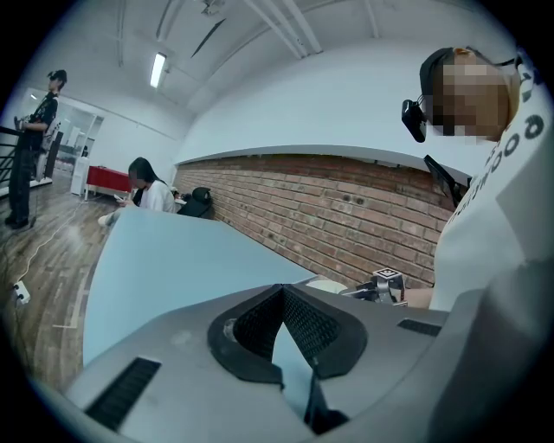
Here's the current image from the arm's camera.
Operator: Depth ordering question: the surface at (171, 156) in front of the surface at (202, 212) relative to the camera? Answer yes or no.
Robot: no
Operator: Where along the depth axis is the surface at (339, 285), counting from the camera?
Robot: ~532 mm
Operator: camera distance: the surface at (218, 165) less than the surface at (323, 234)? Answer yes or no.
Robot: no
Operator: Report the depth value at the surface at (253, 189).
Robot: ~1066 mm
